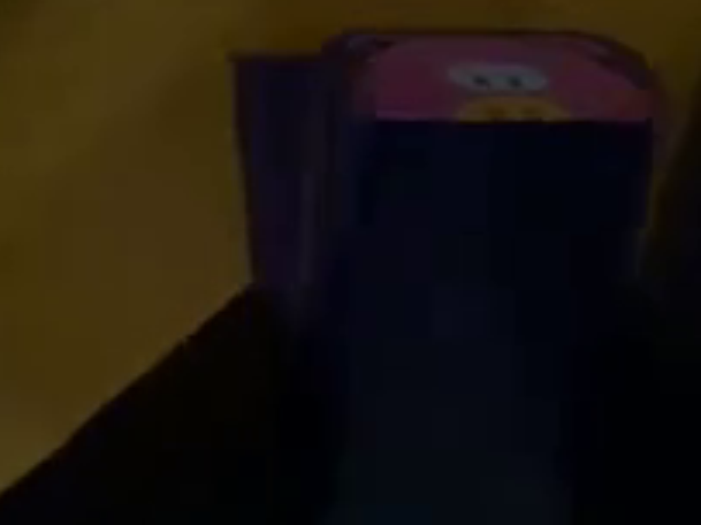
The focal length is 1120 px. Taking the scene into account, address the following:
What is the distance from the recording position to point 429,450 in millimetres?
92

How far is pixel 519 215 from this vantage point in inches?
3.28

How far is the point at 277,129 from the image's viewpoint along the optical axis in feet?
0.445

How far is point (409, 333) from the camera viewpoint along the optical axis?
87 mm

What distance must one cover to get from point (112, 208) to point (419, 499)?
7.7cm

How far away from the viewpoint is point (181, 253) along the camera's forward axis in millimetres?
156

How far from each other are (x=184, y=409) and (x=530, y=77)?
0.117 feet

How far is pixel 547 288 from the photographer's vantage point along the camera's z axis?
86mm

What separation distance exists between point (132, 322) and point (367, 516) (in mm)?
73

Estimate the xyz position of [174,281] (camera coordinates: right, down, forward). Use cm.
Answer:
(-2.5, 0.2, 15.7)

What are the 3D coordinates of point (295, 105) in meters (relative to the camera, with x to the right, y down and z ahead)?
(-0.007, -0.019, 0.132)

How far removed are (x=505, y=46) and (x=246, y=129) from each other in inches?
2.34

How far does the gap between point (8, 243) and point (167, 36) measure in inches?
1.49

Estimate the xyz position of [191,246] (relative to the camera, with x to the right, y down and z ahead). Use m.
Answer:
(-0.022, -0.002, 0.155)

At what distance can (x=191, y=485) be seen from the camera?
0.226ft

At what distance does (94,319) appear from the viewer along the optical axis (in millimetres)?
160

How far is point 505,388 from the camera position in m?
0.090

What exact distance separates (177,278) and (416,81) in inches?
3.11
